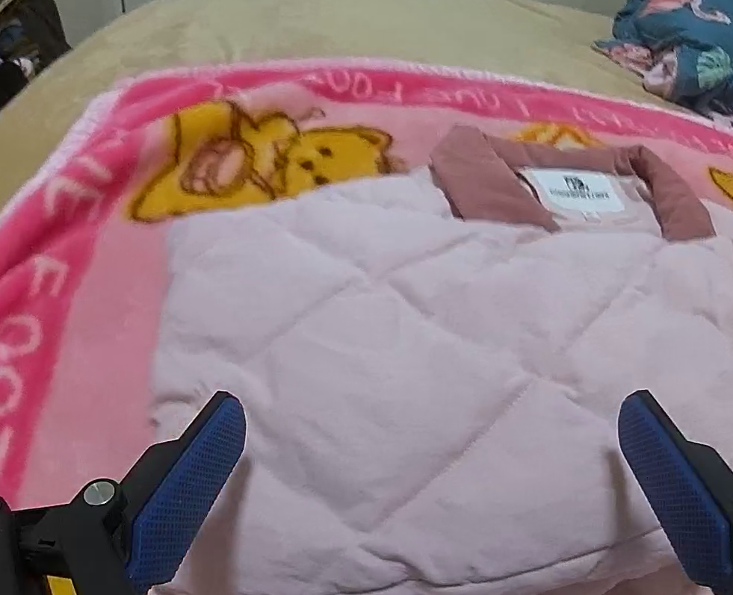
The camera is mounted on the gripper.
Please tell me the depth of the pale pink quilted jacket at [430, 364] as seen from the camera. Report lengths in metres.

Depth: 0.155 m.

Is a wide bed visible? Write 1 for yes and 0 for no.

1

